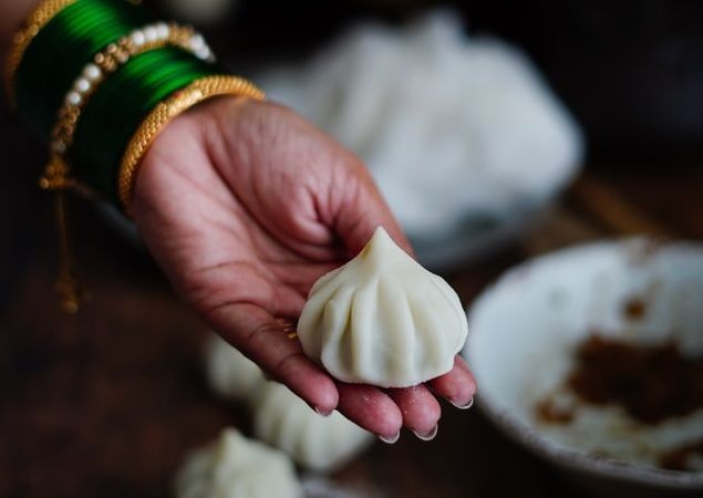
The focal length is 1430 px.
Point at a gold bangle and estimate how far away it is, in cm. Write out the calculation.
Position in the image: (168, 115)
Edge pixels: (117, 174), (236, 76)
Size in pixels = √((236 - 117)² + (174 - 76)²) = 154 px
Actual size ≈ 5.5 cm
Distance from the camera = focal length · actual size / size in pixels = 1430 · 5.5 / 154 = 51.1 cm
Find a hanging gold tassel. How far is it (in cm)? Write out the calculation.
Position in the image: (63, 234)
Edge pixels: (53, 155), (72, 313)
Size in pixels = √((72 - 53)² + (313 - 155)²) = 159 px
Actual size ≈ 6.2 cm
Distance from the camera = focal length · actual size / size in pixels = 1430 · 6.2 / 159 = 55.8 cm
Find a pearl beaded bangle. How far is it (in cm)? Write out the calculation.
Position in the image: (112, 64)
Edge pixels: (52, 131), (186, 27)
Size in pixels = √((186 - 52)² + (131 - 27)²) = 170 px
Actual size ≈ 6.2 cm
Distance from the camera = focal length · actual size / size in pixels = 1430 · 6.2 / 170 = 52.2 cm
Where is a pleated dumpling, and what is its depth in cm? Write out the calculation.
Position in the image: (382, 320)
Edge pixels: (302, 311), (466, 329)
Size in pixels = √((466 - 302)² + (329 - 311)²) = 165 px
Actual size ≈ 5.3 cm
Distance from the camera = focal length · actual size / size in pixels = 1430 · 5.3 / 165 = 45.9 cm
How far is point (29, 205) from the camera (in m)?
0.831
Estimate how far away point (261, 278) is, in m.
0.494
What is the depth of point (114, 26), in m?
0.528
